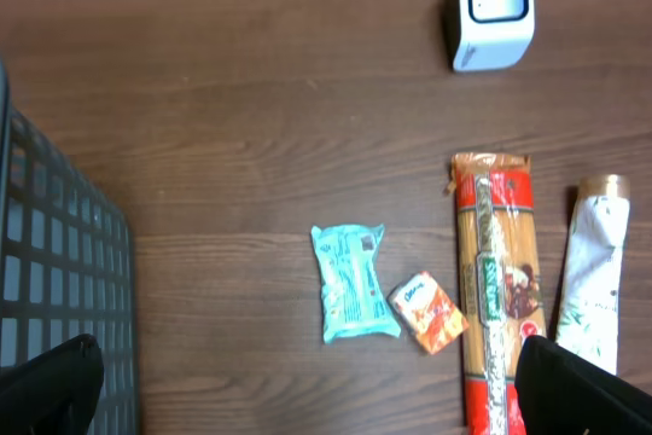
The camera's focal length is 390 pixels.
Q1. How far does the hand need to go straight ahead to be even with the orange packet at (426, 308), in inches? Reply in plain English.
A1. About 10.3 inches along the axis.

Q2. What is the distance that the fingertips are from the teal packet at (345, 243), in inches? Reply in plain English.
A2. Close to 13.8 inches.

Q3. If we only count the gripper's forward direction, how far is the basket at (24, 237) from the fingertips, in inches? Reply in plain English.
A3. I'd say 5.6 inches.

Q4. Estimate the left/right move needed to align the gripper with the orange packet at (426, 308). Report lengths in inches. Reply in plain English.
A4. 5.2 inches right, roughly.

Q5. Could you work out how far sideways the hand has to go to line up with the basket, in inches? Reply in plain English.
A5. Roughly 6.9 inches left.

